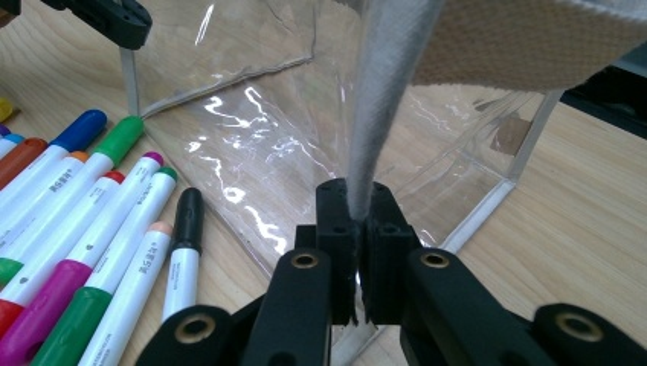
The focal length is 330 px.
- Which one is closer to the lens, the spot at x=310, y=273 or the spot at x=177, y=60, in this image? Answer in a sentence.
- Comparing the spot at x=310, y=273 with the spot at x=177, y=60, the nearer to the camera is the spot at x=310, y=273.
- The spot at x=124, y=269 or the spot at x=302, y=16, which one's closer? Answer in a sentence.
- Looking at the spot at x=302, y=16 and the spot at x=124, y=269, the camera sits closer to the spot at x=124, y=269.
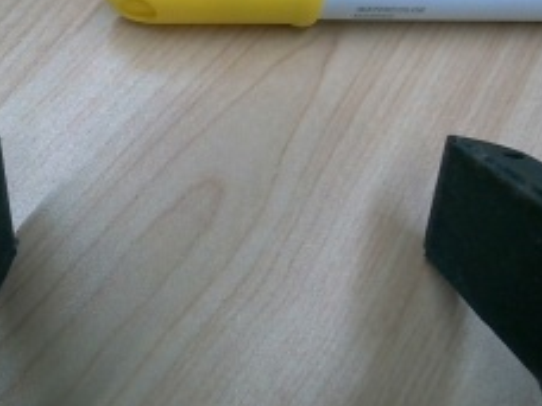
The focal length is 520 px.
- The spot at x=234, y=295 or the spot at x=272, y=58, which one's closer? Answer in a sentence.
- Looking at the spot at x=272, y=58 and the spot at x=234, y=295, the camera sits closer to the spot at x=234, y=295.
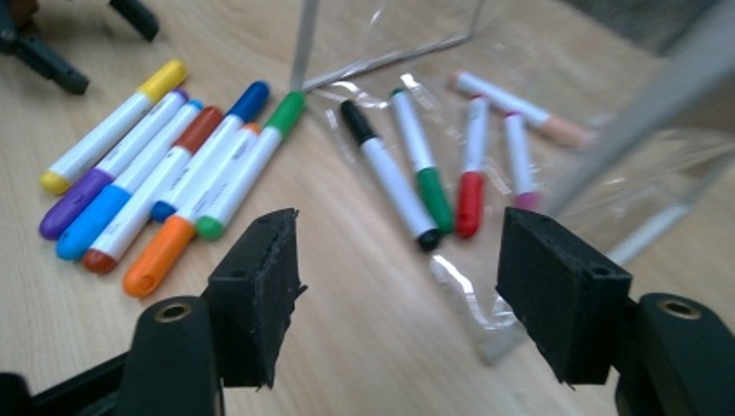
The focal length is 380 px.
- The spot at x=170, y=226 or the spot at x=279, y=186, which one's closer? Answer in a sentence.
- Looking at the spot at x=279, y=186 and the spot at x=170, y=226, the camera sits closer to the spot at x=170, y=226.
